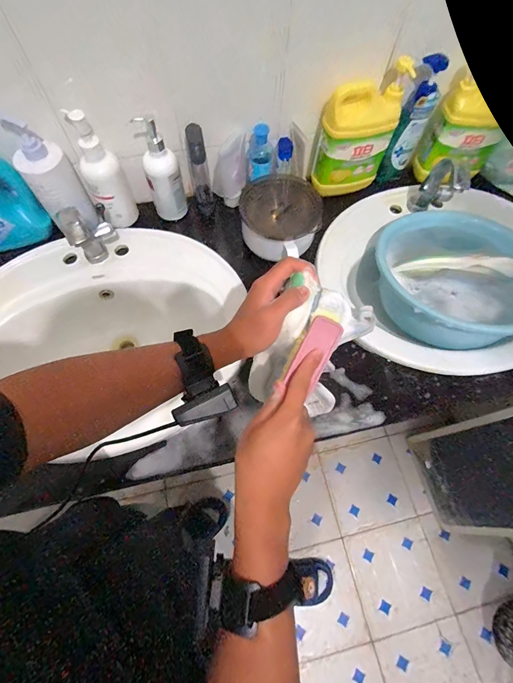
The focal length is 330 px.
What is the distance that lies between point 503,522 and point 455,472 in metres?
0.182

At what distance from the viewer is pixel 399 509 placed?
1193mm

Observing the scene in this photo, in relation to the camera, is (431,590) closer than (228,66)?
No

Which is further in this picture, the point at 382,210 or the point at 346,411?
the point at 382,210

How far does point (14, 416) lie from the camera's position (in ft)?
0.954

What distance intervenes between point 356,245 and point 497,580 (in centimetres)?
116.1

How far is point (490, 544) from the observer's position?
40.99 inches

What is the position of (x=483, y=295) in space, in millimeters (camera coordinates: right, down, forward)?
(441, -89, 635)

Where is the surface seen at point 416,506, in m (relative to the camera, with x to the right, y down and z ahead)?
(0.579, 0.598, 1.183)

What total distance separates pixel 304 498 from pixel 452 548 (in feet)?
1.684

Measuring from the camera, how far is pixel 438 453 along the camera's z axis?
117.1 centimetres

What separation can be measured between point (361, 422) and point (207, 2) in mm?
700

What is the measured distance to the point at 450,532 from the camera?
111.3cm

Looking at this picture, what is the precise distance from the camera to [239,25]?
523 mm

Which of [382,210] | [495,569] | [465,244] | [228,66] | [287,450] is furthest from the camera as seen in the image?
[495,569]

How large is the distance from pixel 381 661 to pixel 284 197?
140.0 centimetres

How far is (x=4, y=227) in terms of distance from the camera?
63.4cm

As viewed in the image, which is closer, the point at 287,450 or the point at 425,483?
the point at 287,450

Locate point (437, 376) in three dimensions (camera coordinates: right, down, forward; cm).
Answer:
(32.8, 6.3, 59.4)

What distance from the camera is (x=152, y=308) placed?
0.686m

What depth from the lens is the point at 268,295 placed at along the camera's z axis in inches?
14.38

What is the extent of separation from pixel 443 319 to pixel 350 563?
0.993m

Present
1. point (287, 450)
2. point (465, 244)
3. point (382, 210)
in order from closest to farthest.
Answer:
1. point (287, 450)
2. point (465, 244)
3. point (382, 210)
